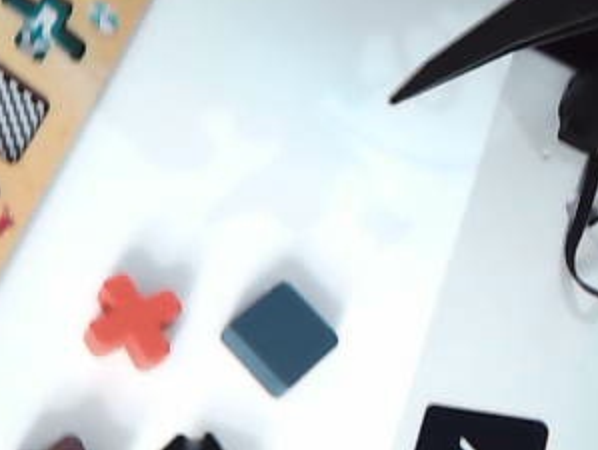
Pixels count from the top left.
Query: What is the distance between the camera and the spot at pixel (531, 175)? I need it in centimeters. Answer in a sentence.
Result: Measured from the camera, the spot at pixel (531, 175) is 49.5 cm away.
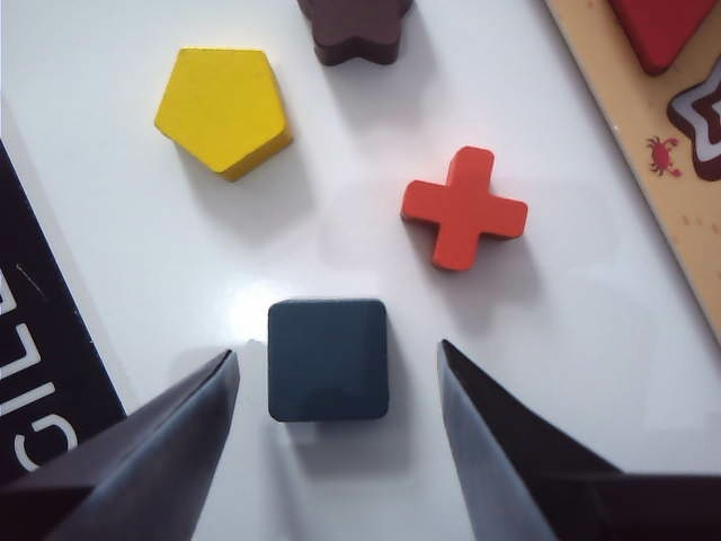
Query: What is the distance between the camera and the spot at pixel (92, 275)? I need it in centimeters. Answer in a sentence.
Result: Measured from the camera, the spot at pixel (92, 275) is 15.5 cm away.
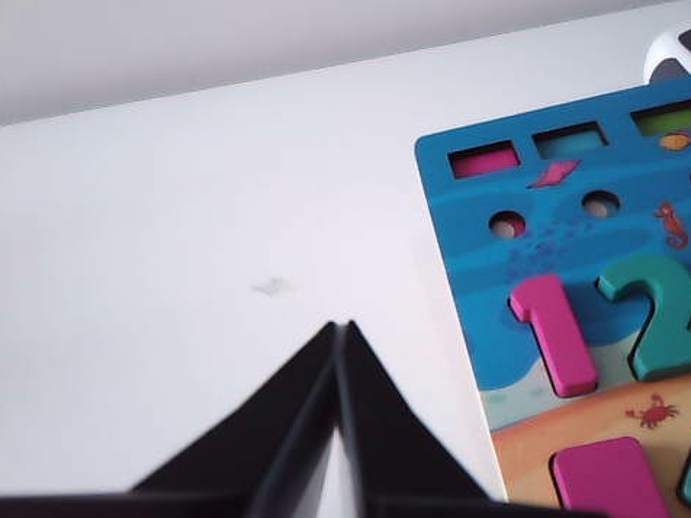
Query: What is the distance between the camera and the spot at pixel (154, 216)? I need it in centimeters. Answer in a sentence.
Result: Measured from the camera, the spot at pixel (154, 216) is 38.0 cm away.
